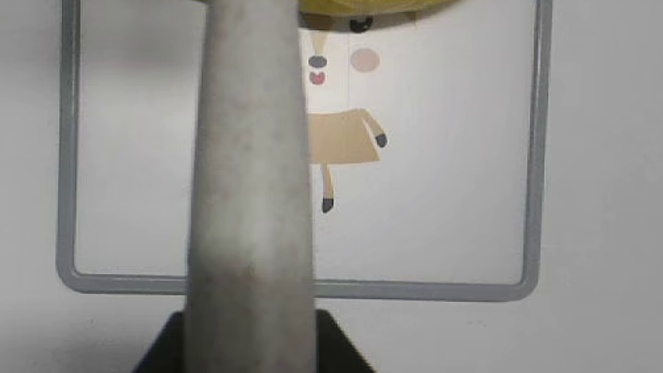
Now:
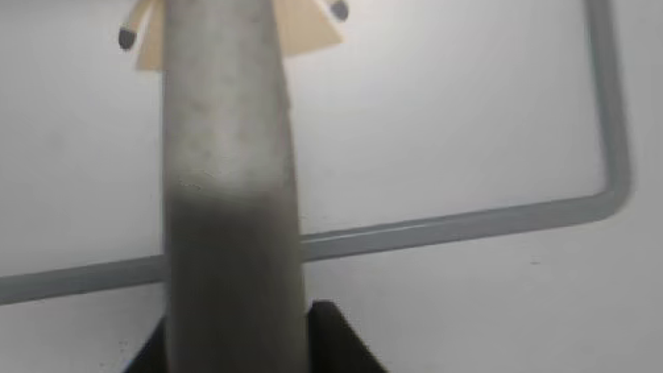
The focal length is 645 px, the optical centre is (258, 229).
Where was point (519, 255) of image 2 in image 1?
[461, 316]
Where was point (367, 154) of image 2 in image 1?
[379, 236]
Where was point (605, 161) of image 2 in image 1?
[520, 266]
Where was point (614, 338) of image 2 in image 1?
out of view
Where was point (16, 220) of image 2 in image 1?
[147, 238]
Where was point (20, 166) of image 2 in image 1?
[157, 204]
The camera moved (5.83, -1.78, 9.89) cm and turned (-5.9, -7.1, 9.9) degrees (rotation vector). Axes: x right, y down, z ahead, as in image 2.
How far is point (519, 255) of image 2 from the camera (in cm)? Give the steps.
Same point in image 1: (461, 316)
Lens distortion: small
Without the rotation = (461, 316) rotated by (5.9, 7.1, -9.9) degrees = (558, 207)
Disparity in y = 207 - 255 = -48 px
Pixels from centre = 207 - 229 = -22 px
Depth = (focal length * move down - pixels from centre * move ahead) / disparity = (645 * (-1.78) - (-22) * 9.89) / (-48) = (-1148.1 - (-217.58)) / (-48) = -930.52 / (-48) = 19.4 cm
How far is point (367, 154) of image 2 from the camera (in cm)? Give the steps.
Same point in image 1: (379, 236)
Lens distortion: small
Without the rotation = (379, 236) rotated by (5.9, 7.1, -9.9) degrees = (458, 140)
Disparity in x = 458 - 367 = 91 px
Pixels from centre = 458 - 258 = 200 px
Depth = (focal length * move right - pixels from centre * move ahead) / disparity = (645 * 5.83 - 200 * 9.89) / 91 = (3760.35 - 1978) / 91 = 1782.35 / 91 = 19.6 cm
